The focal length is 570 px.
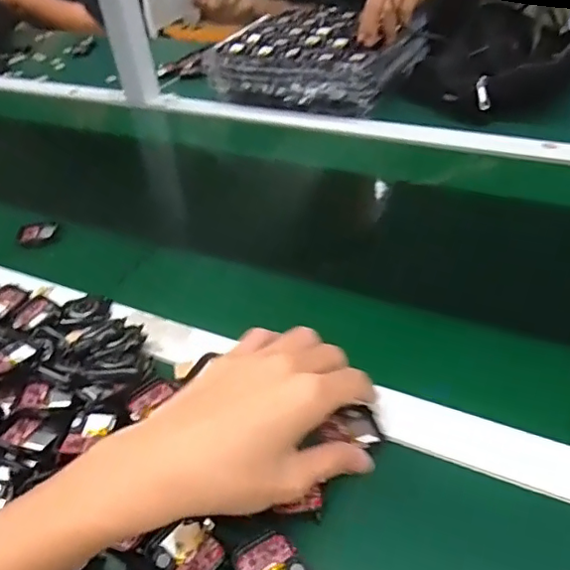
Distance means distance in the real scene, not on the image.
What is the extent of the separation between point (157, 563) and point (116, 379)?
0.455ft

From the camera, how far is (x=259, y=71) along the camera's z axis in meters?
0.821

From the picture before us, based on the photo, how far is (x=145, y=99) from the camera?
0.906 m

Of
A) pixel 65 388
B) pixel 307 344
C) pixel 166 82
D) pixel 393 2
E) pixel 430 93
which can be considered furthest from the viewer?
pixel 166 82

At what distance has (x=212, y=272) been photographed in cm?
63.3

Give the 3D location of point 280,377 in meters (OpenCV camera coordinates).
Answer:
(-0.003, 0.052, 0.317)

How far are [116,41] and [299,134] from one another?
0.304 metres

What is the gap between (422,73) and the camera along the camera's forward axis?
0.868 m

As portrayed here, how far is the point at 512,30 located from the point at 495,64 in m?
0.069

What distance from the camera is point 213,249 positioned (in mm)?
1019

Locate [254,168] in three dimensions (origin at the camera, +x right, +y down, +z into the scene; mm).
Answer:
(-51, -196, 951)

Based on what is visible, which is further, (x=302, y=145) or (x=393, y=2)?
(x=302, y=145)

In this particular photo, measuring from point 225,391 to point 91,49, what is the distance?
3.576 ft

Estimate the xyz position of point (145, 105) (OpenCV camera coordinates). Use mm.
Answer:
(-223, -287, 911)

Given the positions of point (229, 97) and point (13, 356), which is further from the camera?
point (229, 97)

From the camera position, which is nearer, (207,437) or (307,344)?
(207,437)

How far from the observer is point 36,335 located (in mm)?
477

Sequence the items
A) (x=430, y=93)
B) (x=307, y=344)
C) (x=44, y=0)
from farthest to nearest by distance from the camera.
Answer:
1. (x=44, y=0)
2. (x=430, y=93)
3. (x=307, y=344)

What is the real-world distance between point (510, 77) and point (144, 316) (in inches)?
22.08

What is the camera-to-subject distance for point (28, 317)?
0.515 meters

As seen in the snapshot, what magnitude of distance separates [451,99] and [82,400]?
0.617m

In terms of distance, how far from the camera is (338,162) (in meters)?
0.898

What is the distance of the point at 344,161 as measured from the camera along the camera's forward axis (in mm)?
892
